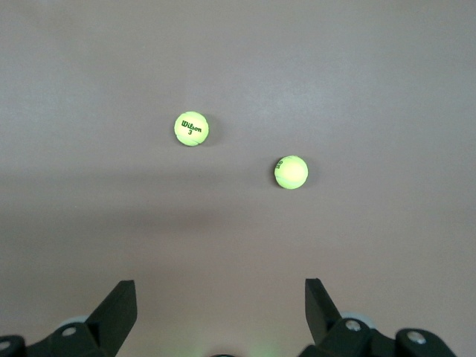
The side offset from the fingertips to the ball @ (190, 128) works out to 8.0 cm left.
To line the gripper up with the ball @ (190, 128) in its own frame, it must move 11.3 cm up.
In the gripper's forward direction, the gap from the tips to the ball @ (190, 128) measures 41.2 cm.
